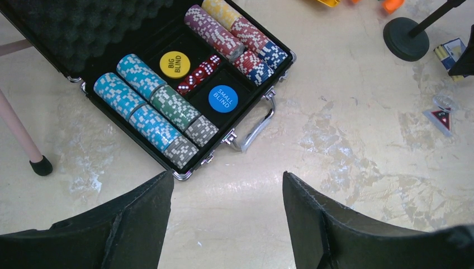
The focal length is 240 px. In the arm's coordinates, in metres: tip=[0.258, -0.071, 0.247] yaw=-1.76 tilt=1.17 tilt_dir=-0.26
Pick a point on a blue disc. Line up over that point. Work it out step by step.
Blue disc: pixel (222, 95)
Where the gripper would land: (206, 200)
Offset right in the picture: about 0.018 m
Offset up in the picture: about 0.170 m
Picture right, in the arm's axes = (cos(yaw), sin(yaw)) = (cos(-1.76), sin(-1.76)) = (-0.188, -0.982)
Picture up, in the arm's axes = (-sin(yaw), cos(yaw)) = (0.982, -0.188)
Move = offset right * picture right + offset up * picture up = 0.018 * (-0.188, -0.982) + 0.170 * (0.982, -0.188) = (0.164, -0.050) m
Goal = tip + move = (0.258, -0.071) + (0.164, -0.050) = (0.422, -0.121) m
Length of the move = sqrt(0.164^2 + (-0.050)^2) = 0.171 m
Already lined up (within 0.02 m)? 0.171 >= 0.02, so no
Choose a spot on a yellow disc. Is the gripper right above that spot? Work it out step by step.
Yellow disc: pixel (175, 64)
Where the gripper would land: (206, 200)
Offset right in the picture: about -0.064 m
Offset up in the picture: about 0.219 m
Picture right, in the arm's axes = (cos(yaw), sin(yaw)) = (cos(-1.76), sin(-1.76)) = (-0.188, -0.982)
Picture up, in the arm's axes = (-sin(yaw), cos(yaw)) = (0.982, -0.188)
Move = offset right * picture right + offset up * picture up = -0.064 * (-0.188, -0.982) + 0.219 * (0.982, -0.188) = (0.227, 0.022) m
Goal = tip + move = (0.258, -0.071) + (0.227, 0.022) = (0.485, -0.049) m
Length of the move = sqrt(0.227^2 + 0.022^2) = 0.228 m
Lined up (within 0.02 m)? 0.228 >= 0.02, so no
